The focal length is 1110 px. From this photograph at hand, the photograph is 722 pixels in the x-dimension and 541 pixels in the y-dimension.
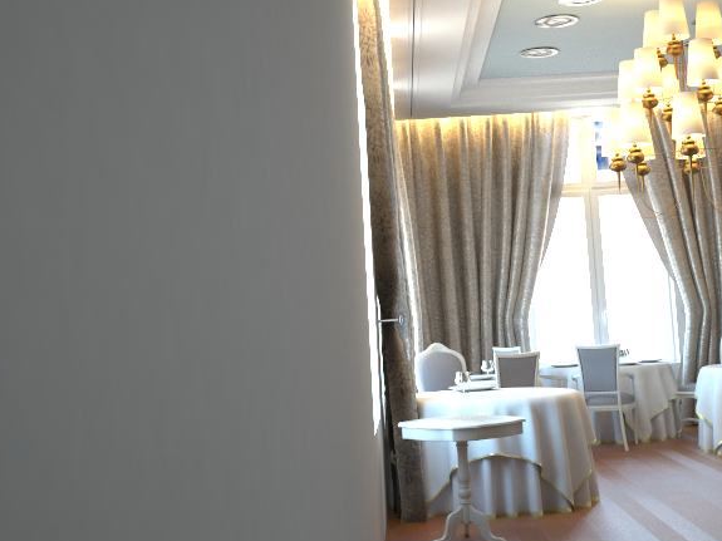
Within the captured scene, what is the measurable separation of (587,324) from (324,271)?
1849cm

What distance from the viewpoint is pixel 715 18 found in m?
9.35

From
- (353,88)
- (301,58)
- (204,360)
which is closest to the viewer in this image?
(204,360)

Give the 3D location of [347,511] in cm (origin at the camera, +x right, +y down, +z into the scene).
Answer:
(-4, 75, 353)

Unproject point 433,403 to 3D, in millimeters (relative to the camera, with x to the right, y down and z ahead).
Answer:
(538, 979, 8316)

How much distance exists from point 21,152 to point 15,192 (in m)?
0.03

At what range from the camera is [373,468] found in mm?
6033

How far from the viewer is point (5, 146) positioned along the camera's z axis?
0.61 metres

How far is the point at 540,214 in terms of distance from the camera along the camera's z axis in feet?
46.5

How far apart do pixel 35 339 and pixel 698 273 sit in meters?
14.1

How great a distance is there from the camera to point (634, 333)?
2095 centimetres

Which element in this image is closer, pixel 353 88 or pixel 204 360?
pixel 204 360

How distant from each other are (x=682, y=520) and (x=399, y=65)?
559 centimetres

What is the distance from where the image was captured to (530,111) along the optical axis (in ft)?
46.5

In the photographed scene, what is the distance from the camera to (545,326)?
828 inches

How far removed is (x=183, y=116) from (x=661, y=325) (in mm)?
20679

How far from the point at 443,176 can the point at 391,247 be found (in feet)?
20.5

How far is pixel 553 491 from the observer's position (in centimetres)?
826

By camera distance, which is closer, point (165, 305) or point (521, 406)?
point (165, 305)

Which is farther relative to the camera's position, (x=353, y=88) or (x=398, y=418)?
(x=398, y=418)

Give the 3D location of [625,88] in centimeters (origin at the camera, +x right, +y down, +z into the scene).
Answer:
(228, -157, 954)

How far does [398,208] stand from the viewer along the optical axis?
833 cm

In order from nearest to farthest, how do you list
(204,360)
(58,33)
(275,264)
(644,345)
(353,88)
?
(58,33)
(204,360)
(275,264)
(353,88)
(644,345)
